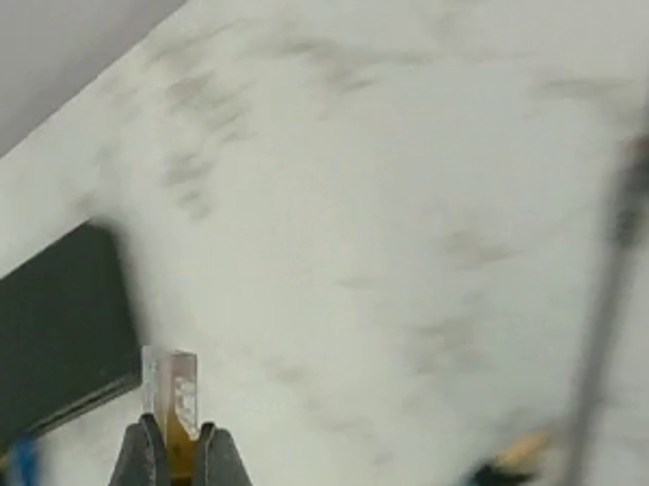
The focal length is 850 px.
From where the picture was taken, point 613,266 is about 353 mm away.
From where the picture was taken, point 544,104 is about 385 mm away.
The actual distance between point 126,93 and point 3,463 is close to 243 mm.
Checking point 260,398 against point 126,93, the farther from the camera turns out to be point 126,93.
